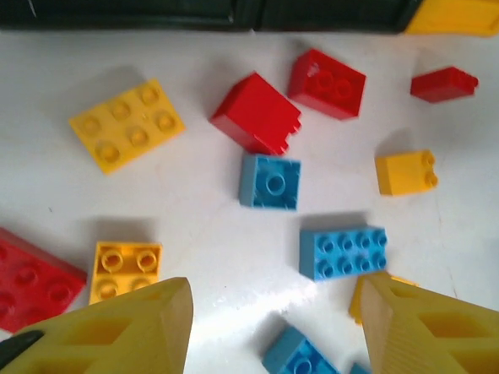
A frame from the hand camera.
Question: Which way would a fan aimed from the blue brick seen at 334,253 at the long yellow lego seen at 124,127 push the air, right or left as seen by the camera?
1. right
2. left
Answer: 2

Question: Suppose the blue brick seen at 334,253 stays put and the long yellow lego seen at 124,127 is blown toward it. Would the long yellow lego seen at 124,127 drift to the right in the photo?
1. no
2. yes
Answer: 2

